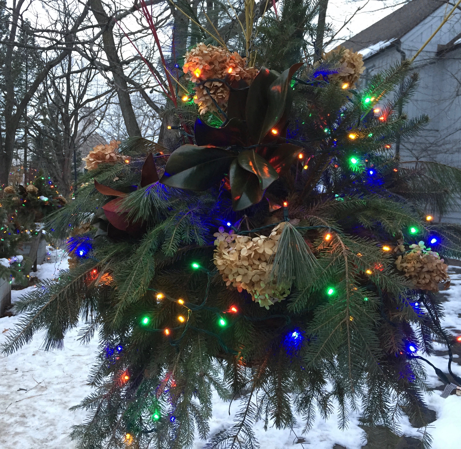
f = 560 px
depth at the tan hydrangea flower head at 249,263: 86.7 cm
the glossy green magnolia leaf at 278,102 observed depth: 89.3 cm
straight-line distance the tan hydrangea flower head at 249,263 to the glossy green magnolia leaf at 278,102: 26.3 cm
